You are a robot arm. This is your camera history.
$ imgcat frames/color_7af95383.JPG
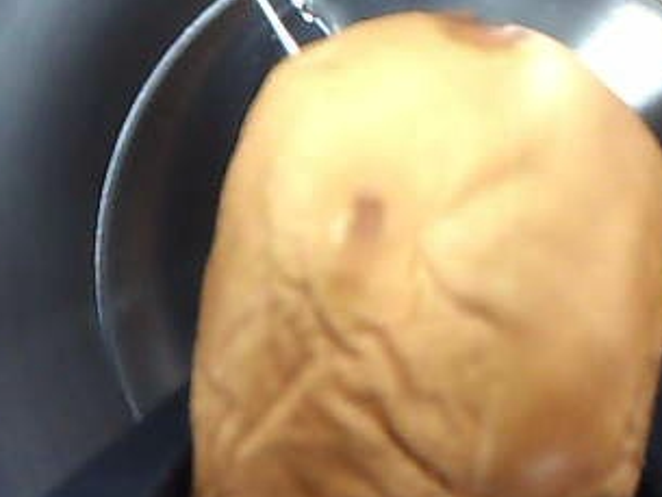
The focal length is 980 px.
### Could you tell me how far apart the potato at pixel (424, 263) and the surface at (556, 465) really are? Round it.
2 cm

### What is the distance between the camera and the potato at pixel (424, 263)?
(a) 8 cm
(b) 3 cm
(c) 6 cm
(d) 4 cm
a

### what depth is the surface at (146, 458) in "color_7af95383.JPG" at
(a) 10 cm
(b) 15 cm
a

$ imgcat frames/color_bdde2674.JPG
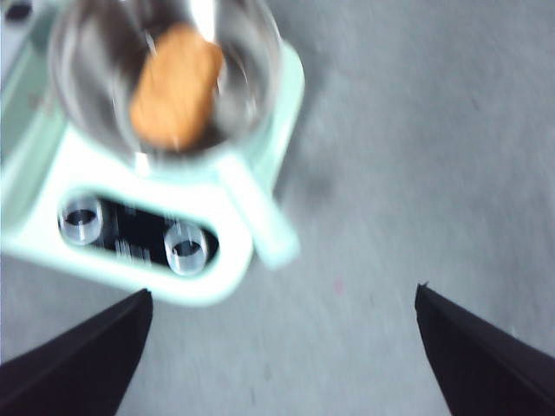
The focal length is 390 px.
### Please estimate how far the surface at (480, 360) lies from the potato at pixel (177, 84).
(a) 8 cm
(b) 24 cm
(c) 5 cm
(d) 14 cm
b

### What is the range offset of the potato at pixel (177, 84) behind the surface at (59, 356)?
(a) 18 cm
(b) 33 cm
a

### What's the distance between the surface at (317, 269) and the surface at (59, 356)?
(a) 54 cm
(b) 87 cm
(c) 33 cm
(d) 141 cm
c

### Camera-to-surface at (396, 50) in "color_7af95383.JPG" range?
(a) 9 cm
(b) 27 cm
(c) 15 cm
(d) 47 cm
a

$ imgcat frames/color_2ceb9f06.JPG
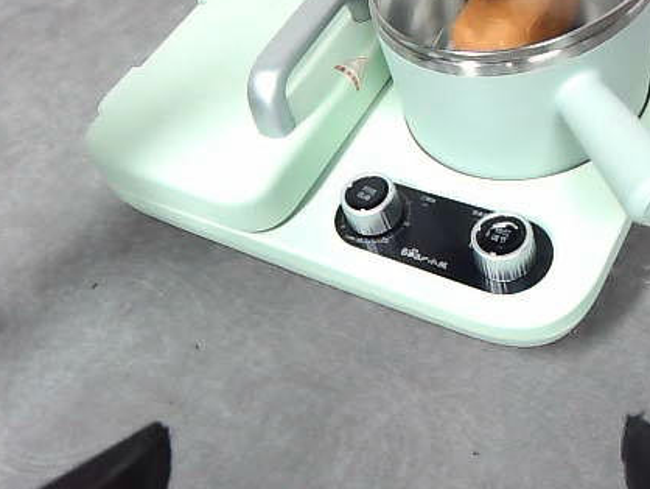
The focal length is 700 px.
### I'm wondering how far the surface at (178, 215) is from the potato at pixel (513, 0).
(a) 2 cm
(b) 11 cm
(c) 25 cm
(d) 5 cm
c

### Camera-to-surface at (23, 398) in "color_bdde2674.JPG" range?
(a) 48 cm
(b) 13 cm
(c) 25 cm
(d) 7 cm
d

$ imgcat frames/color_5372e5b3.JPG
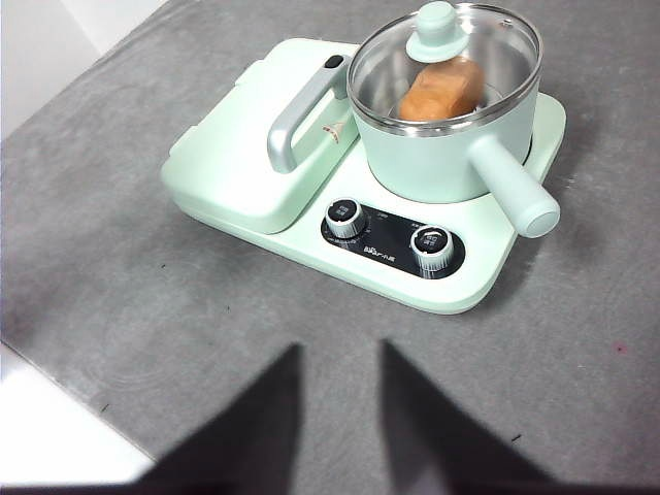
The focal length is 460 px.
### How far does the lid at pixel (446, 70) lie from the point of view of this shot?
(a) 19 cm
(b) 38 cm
b

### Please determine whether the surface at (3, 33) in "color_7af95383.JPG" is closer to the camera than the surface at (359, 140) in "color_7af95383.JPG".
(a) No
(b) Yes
a

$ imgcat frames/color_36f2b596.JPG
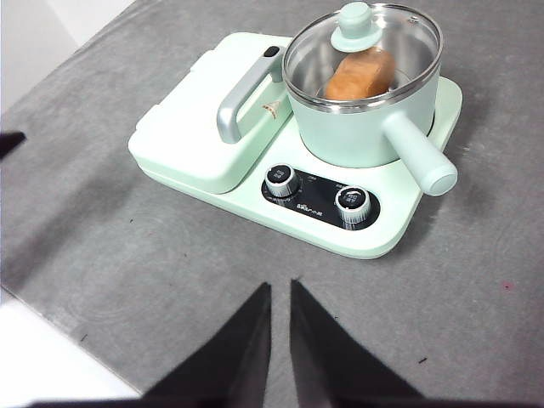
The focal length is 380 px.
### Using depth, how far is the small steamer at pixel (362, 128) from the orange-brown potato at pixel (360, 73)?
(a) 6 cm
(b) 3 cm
a

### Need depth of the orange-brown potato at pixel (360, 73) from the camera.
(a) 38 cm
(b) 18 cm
a

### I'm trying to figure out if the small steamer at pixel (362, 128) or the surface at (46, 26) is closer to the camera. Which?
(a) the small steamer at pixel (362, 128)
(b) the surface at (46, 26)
a

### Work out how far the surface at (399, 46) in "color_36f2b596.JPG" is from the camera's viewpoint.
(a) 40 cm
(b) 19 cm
a

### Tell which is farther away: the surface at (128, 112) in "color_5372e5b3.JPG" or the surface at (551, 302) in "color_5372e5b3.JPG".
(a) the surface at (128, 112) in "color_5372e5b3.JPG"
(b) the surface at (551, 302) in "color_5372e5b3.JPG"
a

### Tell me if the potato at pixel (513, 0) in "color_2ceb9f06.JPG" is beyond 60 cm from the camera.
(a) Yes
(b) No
b

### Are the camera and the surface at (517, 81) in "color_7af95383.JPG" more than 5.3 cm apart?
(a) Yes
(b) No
a

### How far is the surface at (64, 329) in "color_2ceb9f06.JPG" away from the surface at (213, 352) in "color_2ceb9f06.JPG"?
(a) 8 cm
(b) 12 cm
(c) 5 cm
b

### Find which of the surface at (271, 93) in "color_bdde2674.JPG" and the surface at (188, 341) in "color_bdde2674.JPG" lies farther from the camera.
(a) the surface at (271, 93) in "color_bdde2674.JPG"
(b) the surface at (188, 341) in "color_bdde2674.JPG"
b

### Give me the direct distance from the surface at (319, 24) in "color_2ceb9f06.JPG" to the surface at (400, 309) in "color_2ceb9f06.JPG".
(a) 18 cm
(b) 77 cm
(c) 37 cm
a

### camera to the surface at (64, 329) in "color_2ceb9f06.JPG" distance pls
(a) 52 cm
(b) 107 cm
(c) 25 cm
a

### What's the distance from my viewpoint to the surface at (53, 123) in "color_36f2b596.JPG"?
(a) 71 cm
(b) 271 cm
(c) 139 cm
a

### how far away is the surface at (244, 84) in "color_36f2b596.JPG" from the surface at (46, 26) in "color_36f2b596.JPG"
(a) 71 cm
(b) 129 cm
b

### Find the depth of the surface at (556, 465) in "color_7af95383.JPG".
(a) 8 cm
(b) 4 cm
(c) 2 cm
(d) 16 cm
a

